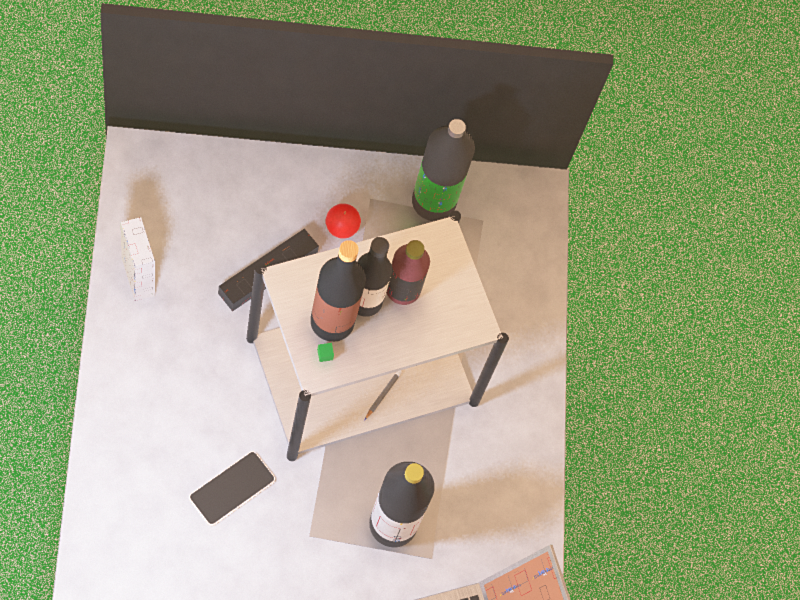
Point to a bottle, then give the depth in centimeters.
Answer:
(408,273), 323.6 centimeters

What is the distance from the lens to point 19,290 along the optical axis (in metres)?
4.460

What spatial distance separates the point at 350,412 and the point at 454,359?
0.225 metres

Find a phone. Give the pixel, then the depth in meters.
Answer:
(231, 488), 3.522 meters

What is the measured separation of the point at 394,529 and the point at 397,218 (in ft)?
2.173

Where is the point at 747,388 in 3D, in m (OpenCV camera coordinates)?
(0.814, 0.207, 4.581)

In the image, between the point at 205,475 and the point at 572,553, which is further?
the point at 572,553

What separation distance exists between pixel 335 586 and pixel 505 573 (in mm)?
304

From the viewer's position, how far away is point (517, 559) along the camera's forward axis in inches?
139.49

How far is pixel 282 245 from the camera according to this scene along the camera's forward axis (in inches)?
145.01

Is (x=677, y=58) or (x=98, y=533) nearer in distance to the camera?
(x=98, y=533)

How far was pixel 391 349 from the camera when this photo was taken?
3315mm

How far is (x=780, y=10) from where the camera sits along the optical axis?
196.70 inches

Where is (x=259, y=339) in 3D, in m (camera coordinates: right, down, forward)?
(-0.261, 0.073, 3.630)

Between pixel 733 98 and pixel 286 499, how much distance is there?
75.02 inches

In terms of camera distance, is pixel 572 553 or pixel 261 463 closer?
pixel 261 463

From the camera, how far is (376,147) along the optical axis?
12.779 feet

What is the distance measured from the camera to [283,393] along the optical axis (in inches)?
141.51

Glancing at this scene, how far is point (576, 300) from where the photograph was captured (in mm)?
4616
